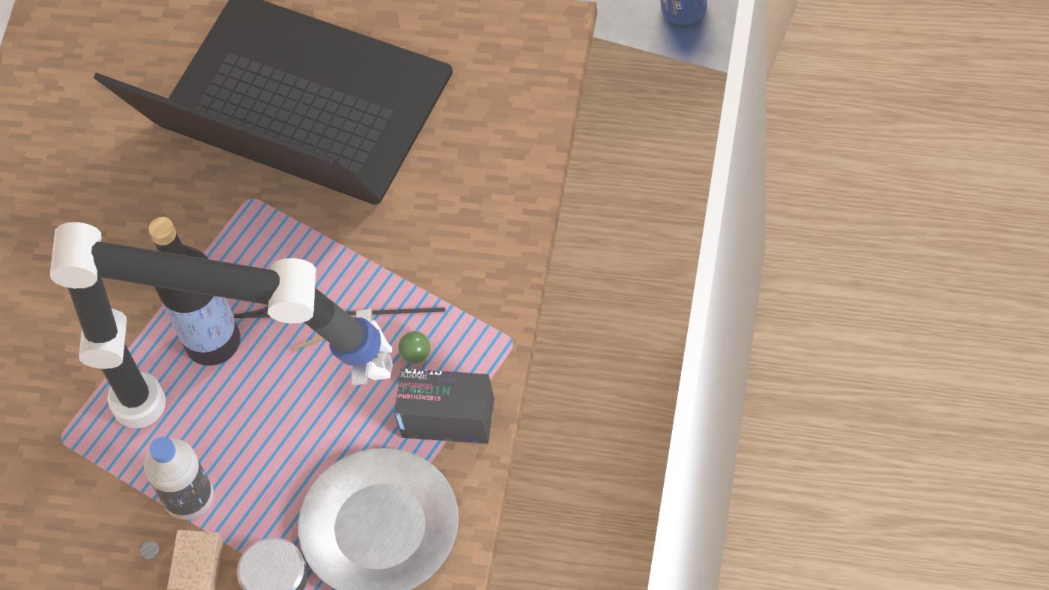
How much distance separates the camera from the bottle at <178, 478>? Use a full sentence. The scene depth at the bottle at <178, 478> is 2.8 meters.
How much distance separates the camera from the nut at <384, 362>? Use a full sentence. The scene depth at the nut at <384, 362> is 2.9 meters.
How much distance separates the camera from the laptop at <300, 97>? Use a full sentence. The scene depth at the laptop at <300, 97> is 3.2 meters.
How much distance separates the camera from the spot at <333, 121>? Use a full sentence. The scene depth at the spot at <333, 121> is 3.2 meters.
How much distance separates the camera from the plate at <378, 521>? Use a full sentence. The scene depth at the plate at <378, 521> is 2.9 meters.
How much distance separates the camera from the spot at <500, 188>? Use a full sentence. The scene depth at the spot at <500, 188> is 3.1 meters.
